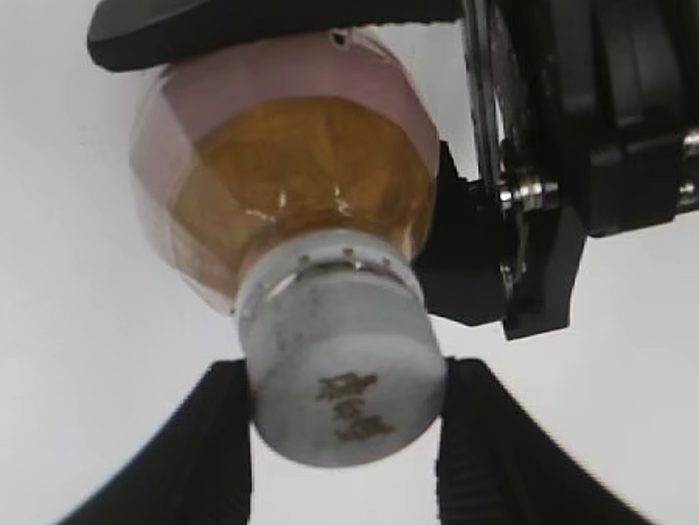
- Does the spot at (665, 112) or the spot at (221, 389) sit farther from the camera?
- the spot at (665, 112)
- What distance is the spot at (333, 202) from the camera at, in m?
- about 0.131 m
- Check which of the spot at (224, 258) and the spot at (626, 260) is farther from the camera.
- the spot at (626, 260)
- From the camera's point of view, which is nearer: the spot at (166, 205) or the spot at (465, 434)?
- the spot at (465, 434)
